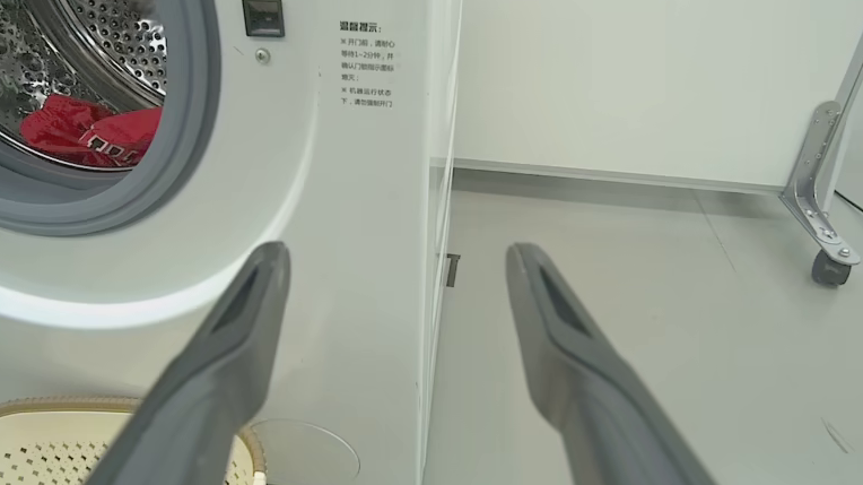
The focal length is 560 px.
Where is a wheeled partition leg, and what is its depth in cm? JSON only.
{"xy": [835, 261], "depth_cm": 75.4}
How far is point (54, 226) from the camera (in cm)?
39.3
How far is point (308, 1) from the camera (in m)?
0.275
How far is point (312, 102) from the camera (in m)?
0.301
